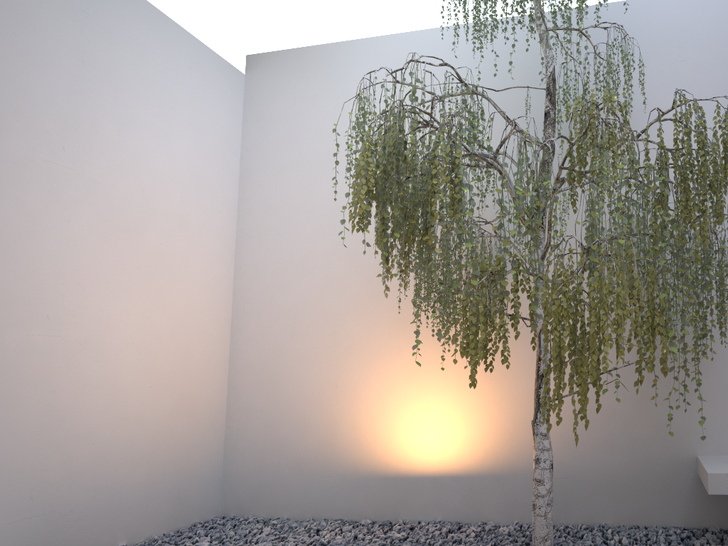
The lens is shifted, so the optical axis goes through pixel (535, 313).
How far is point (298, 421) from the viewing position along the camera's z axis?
4097mm

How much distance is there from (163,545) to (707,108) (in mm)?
4107

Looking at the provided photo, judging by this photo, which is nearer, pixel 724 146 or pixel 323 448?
pixel 724 146

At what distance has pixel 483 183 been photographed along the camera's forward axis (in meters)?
4.03

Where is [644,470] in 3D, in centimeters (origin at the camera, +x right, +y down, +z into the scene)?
(70, 95, 362)

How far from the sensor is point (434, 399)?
392 centimetres

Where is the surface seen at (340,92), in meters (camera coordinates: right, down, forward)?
(-1.42, -1.60, 4.33)

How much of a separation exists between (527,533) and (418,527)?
28.9 inches

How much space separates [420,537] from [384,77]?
3.13 m

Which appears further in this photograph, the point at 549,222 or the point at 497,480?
the point at 497,480

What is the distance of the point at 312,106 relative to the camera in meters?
4.36

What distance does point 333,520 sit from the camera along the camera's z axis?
3919 millimetres

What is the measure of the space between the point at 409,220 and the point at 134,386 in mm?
2126

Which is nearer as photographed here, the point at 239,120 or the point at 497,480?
the point at 497,480

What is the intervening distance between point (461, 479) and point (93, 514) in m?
1.99

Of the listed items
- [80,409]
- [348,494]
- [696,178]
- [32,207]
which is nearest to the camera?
[696,178]

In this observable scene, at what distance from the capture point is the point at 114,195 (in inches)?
133

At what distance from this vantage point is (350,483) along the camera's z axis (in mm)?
3971

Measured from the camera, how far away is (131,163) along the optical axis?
350cm

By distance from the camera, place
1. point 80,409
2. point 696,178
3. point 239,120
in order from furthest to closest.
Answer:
point 239,120 → point 80,409 → point 696,178

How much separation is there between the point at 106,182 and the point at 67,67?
1.96 ft

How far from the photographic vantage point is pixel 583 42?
401 cm

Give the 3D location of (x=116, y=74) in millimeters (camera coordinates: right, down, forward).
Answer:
(-2400, -1364, 3410)
